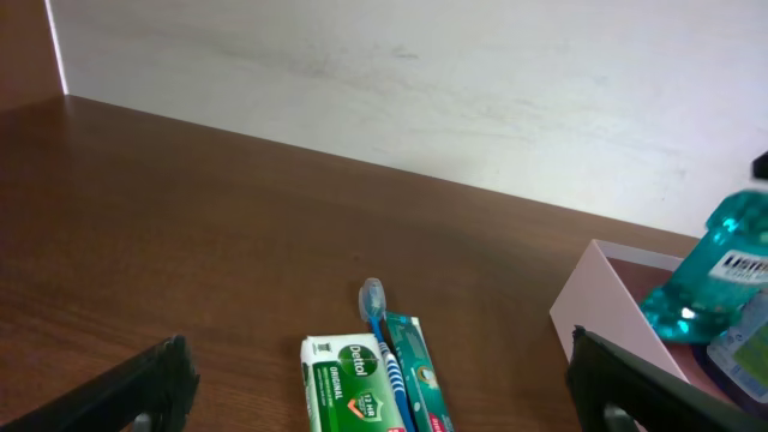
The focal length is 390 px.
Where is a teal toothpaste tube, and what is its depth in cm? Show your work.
Position in the image: (425, 395)
Edge pixels: (404, 377), (433, 367)
Apparent size = sqrt((433 - 404)^2 + (377 - 367)^2) = 31 px
Actual size: about 2.2 cm
Depth = focal length * actual size / apparent size = 390 * 2.2 / 31 = 27.7 cm
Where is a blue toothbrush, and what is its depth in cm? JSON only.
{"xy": [372, 300], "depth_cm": 33.0}
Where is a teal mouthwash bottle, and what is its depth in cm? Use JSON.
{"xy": [691, 307], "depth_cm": 32.1}
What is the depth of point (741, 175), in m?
0.58
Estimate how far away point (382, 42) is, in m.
0.54
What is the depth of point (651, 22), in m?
0.49
